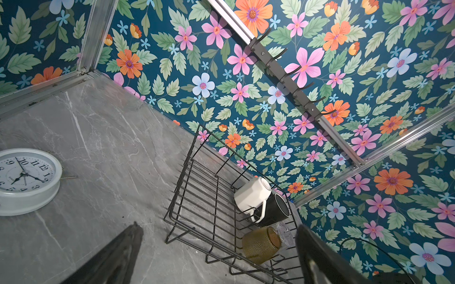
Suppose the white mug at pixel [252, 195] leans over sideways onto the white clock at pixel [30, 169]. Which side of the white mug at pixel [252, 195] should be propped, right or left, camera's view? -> left
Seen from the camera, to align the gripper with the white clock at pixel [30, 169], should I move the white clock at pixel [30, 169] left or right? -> right
